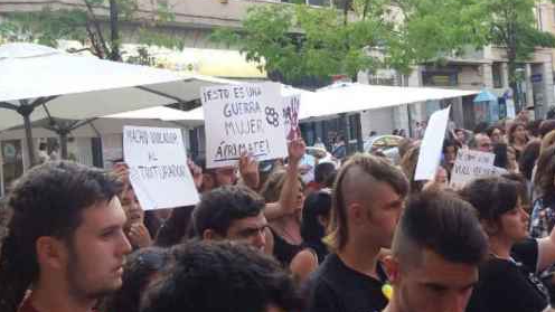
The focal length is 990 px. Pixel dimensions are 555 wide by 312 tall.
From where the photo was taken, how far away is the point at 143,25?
24000 millimetres

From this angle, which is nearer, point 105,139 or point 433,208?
point 433,208

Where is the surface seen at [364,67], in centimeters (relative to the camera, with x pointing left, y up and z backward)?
(-246, 250, -2799)

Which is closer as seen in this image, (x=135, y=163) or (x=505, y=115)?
(x=135, y=163)

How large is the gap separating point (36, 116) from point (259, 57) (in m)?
18.4

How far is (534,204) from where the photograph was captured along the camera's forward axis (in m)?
7.29

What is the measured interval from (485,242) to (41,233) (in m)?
1.35

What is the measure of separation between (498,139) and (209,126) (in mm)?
6966

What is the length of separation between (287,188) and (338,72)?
2233 centimetres

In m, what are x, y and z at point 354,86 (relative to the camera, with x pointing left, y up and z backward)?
(-1.15, 1.04, -14.81)

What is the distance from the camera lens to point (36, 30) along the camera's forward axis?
790 inches

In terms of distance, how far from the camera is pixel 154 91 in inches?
382

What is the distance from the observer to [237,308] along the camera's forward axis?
88.8 inches

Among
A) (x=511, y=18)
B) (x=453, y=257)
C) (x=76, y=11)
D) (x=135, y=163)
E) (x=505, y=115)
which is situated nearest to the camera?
(x=453, y=257)

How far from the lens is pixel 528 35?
1601 inches

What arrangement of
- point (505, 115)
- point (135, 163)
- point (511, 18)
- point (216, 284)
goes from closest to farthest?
1. point (216, 284)
2. point (135, 163)
3. point (511, 18)
4. point (505, 115)

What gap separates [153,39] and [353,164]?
17315mm

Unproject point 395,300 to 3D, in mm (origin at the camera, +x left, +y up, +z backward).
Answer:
(-345, -423, -2858)

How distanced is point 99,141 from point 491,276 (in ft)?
87.2

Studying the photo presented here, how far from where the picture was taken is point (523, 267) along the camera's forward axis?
4790 mm

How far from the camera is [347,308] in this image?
3.56 m

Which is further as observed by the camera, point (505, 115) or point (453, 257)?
point (505, 115)

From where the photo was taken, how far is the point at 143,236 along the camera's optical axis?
6686 mm
